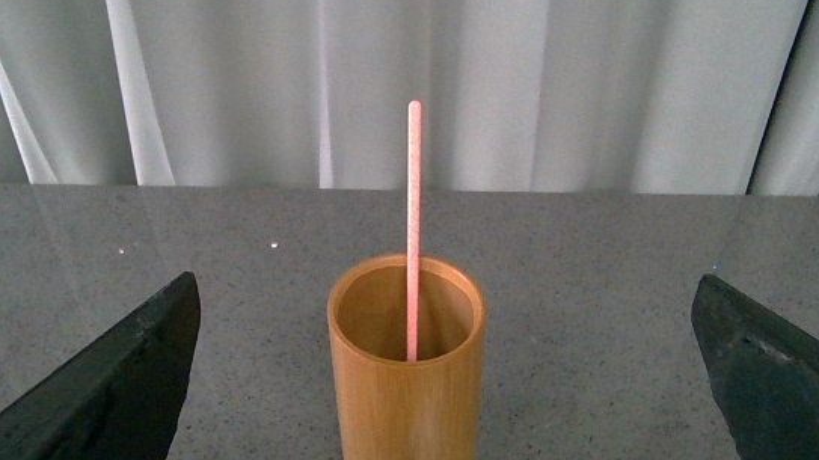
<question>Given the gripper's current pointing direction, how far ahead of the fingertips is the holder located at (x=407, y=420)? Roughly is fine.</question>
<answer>approx. 0.12 m</answer>
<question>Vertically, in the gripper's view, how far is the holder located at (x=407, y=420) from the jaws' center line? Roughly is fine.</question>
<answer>down by 0.19 m</answer>
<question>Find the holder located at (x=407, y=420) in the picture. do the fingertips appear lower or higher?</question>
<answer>higher</answer>
